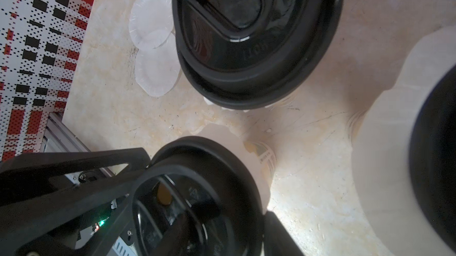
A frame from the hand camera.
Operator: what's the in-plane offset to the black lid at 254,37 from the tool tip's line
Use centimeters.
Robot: 1.3 centimetres right / 8.7 centimetres up
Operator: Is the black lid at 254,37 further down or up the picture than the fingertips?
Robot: up
